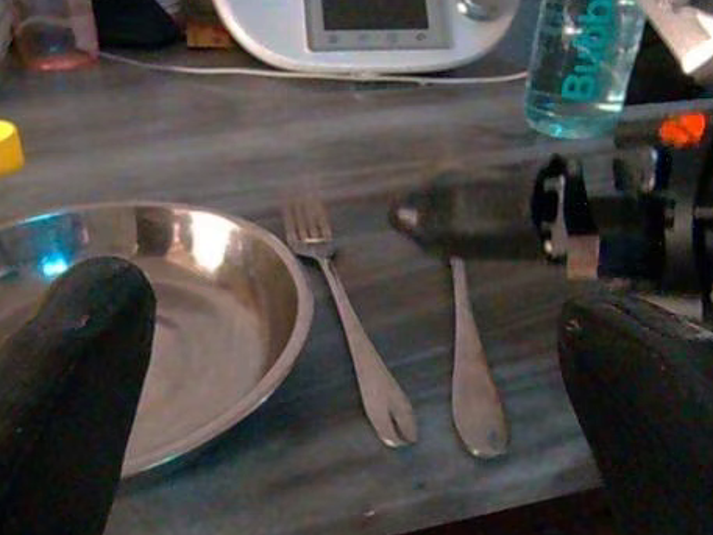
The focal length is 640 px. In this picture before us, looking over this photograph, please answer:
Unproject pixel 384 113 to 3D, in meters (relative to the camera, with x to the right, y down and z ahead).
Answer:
(0.022, -0.120, 0.489)

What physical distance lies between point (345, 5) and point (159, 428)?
42.4cm

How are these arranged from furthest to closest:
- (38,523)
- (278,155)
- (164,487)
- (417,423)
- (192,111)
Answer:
(192,111) > (278,155) > (417,423) > (164,487) > (38,523)

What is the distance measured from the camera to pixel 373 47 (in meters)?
0.52

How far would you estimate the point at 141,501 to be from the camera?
0.603 ft

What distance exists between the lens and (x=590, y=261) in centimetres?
19.1

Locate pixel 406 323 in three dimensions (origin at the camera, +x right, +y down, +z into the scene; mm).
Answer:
(20, 23, 261)

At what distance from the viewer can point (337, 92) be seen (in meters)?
0.53

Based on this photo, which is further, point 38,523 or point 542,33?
point 542,33

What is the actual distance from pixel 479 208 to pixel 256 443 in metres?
0.11

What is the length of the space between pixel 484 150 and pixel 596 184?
24.6 centimetres

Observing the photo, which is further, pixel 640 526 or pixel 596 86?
pixel 596 86

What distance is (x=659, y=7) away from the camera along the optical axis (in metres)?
0.18

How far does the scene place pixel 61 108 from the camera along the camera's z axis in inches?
18.79

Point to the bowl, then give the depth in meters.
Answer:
(172,312), 0.253 meters

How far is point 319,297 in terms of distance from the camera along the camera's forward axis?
0.897 ft

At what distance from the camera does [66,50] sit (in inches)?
22.08

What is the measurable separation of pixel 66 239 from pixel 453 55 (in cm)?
38.0
